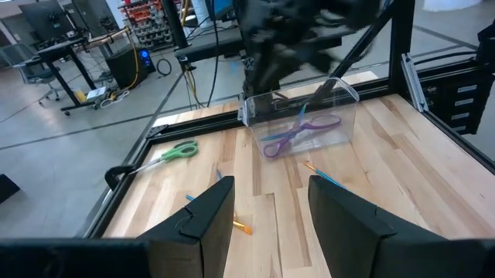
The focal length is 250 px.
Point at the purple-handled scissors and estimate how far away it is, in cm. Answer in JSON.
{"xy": [323, 122], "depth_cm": 53.7}
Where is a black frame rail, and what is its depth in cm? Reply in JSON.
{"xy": [382, 87], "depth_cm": 68.8}
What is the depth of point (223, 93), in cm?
321.6
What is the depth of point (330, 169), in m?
0.508
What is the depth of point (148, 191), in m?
0.592
